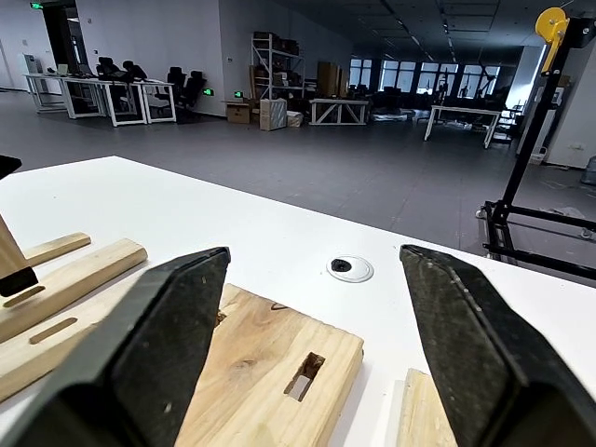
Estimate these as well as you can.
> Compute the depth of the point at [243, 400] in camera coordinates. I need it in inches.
approximately 6.9 in
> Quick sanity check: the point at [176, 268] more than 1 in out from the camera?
yes
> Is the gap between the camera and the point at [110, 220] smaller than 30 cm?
no
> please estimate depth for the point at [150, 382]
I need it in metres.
approximately 0.059 m
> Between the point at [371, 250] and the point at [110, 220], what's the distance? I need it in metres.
approximately 0.401 m
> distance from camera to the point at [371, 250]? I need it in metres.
approximately 0.398 m
